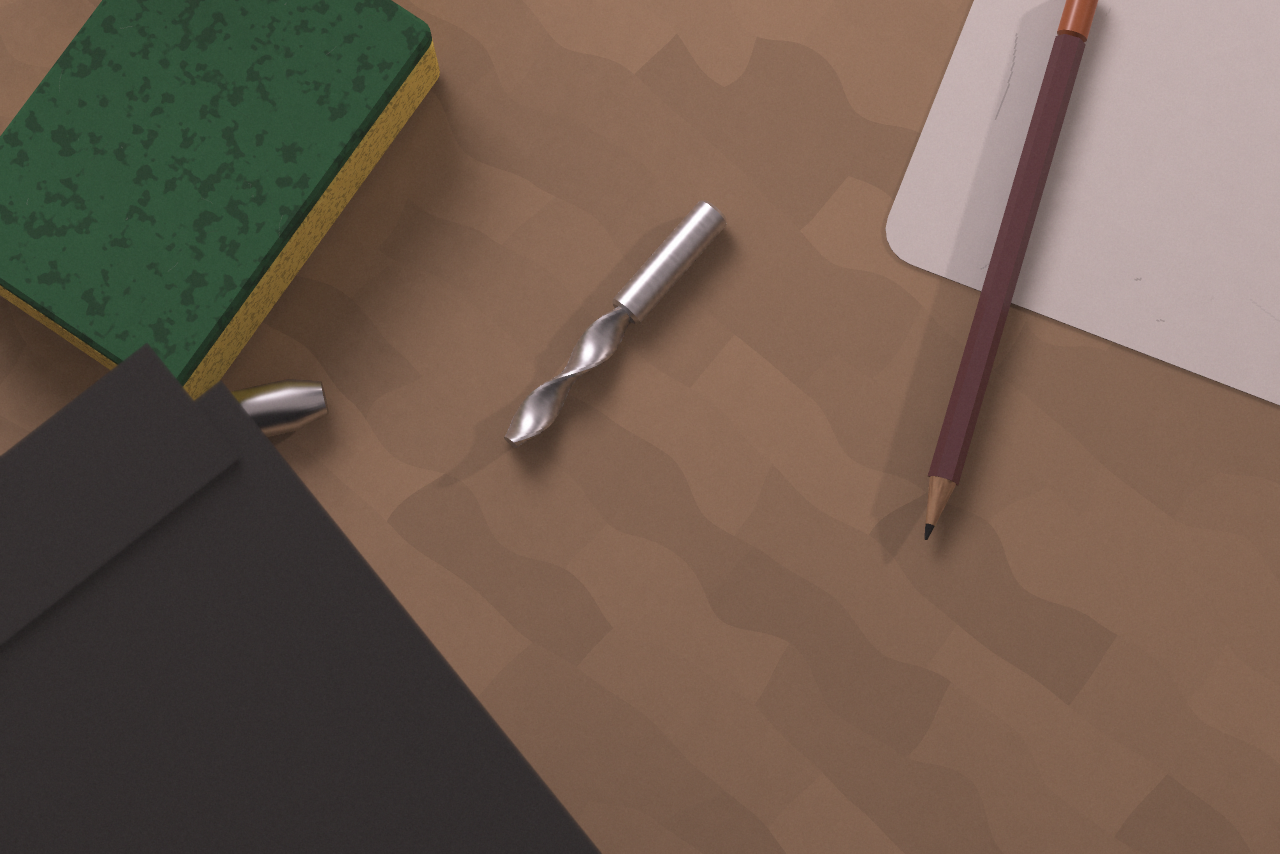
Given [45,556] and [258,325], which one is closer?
[45,556]

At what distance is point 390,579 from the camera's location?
66.2 cm

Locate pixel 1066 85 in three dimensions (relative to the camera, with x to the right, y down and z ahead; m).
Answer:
(0.097, -0.078, 0.677)

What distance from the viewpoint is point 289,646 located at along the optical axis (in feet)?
0.988

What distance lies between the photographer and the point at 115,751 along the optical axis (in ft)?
0.982

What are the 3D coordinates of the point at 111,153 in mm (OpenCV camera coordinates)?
(-116, -60, 652)

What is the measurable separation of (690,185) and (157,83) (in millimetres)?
122

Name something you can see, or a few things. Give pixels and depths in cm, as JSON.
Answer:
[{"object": "pencil", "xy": [1007, 256], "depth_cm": 66.9}]

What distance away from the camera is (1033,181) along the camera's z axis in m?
0.672

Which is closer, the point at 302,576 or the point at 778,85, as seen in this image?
the point at 302,576

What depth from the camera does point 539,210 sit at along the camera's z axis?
2.228ft

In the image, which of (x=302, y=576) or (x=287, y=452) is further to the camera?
(x=287, y=452)

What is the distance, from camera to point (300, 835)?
11.71 inches

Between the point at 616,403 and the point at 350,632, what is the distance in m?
0.370

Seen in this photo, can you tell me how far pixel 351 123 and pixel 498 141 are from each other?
43 millimetres

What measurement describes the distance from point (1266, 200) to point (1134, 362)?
1.92 inches

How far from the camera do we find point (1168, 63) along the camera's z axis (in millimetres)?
684

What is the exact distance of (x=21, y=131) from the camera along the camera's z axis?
65.3 centimetres
